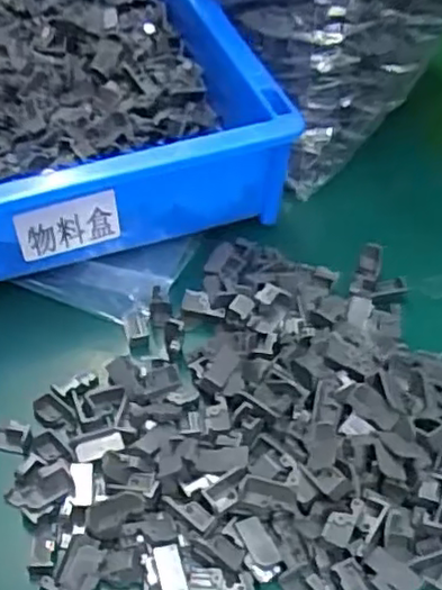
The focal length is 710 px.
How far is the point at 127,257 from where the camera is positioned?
383 millimetres

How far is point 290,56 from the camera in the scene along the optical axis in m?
0.413

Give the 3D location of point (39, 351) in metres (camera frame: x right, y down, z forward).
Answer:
(-0.090, 0.028, 0.344)

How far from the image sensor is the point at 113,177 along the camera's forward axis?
1.090 feet

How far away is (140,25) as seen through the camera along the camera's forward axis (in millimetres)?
469

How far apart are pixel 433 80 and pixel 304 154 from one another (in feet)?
0.538

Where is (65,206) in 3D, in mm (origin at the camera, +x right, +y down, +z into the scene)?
(-75, -41, 342)

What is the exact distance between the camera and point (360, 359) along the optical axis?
0.317 m

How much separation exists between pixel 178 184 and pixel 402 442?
0.520ft

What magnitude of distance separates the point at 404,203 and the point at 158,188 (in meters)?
0.162

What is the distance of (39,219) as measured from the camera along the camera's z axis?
344 millimetres

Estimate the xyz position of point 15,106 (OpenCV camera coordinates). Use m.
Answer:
(-0.118, -0.105, 0.415)

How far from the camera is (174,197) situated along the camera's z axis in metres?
0.361

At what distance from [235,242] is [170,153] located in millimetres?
64

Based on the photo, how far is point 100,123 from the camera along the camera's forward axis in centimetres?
38.4

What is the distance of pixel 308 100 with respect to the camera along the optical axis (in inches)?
16.58
